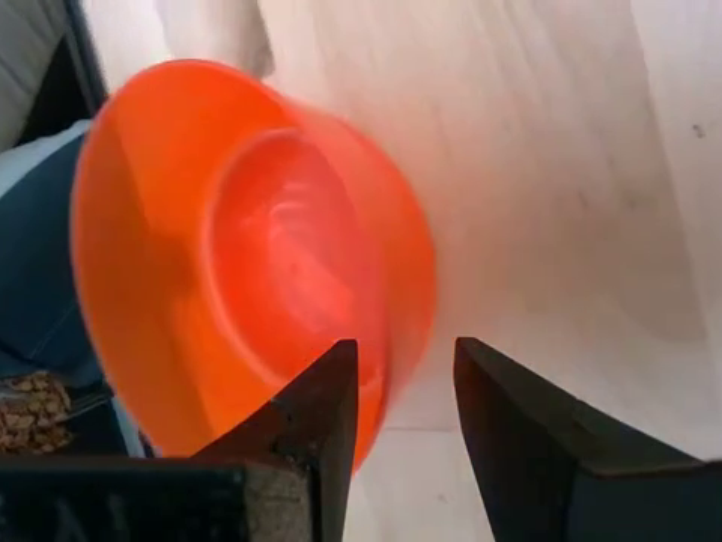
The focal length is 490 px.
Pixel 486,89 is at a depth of 117 mm.
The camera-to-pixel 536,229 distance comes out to 117 mm.
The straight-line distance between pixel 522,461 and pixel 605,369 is 54 mm.
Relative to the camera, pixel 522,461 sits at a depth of 72 mm.
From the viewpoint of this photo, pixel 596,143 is 106 mm away.
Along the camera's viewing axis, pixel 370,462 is 163 mm out.
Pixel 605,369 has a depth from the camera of 114 mm.
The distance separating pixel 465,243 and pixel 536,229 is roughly 18 mm.
